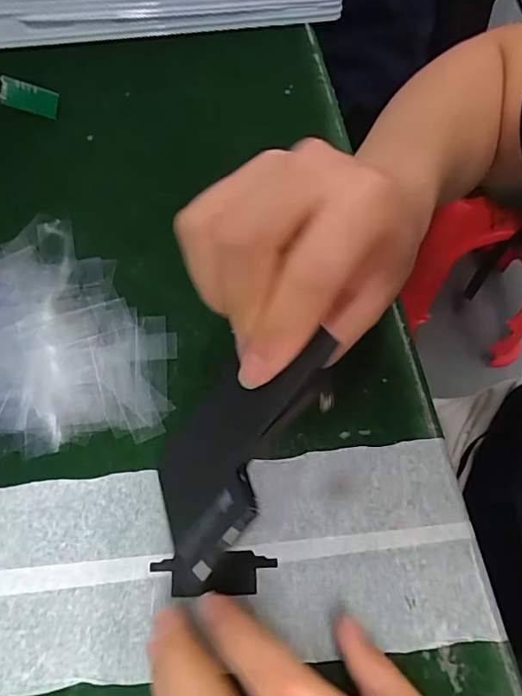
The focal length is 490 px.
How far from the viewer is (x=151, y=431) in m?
0.244

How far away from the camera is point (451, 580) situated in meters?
0.210

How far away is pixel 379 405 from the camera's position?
256 mm

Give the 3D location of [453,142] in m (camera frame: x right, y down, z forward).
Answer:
(0.118, -0.123, 0.320)

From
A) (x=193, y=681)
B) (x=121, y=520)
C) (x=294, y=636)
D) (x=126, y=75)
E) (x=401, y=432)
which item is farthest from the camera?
(x=126, y=75)

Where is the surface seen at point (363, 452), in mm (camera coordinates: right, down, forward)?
(51, 55, 242)

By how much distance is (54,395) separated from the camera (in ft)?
0.820

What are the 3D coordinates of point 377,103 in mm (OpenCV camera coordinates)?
(148, -304, 666)

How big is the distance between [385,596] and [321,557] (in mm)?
32

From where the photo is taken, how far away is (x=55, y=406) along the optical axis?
0.247 metres

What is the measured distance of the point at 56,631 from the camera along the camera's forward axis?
0.193 m

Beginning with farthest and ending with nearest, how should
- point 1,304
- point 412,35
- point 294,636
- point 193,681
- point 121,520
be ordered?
1. point 412,35
2. point 1,304
3. point 121,520
4. point 294,636
5. point 193,681

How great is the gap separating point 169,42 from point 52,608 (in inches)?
16.68

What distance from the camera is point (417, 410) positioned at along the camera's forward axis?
0.257 meters

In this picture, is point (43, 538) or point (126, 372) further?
point (126, 372)

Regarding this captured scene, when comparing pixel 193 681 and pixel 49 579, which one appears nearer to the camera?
pixel 193 681

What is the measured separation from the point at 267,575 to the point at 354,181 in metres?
0.164

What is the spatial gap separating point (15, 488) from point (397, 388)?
201 mm

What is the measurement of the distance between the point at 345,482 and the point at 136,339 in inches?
5.40

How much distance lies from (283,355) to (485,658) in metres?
0.160

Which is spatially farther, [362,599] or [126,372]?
[126,372]

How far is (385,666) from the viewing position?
17.2 cm

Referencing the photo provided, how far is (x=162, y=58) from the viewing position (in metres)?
0.414
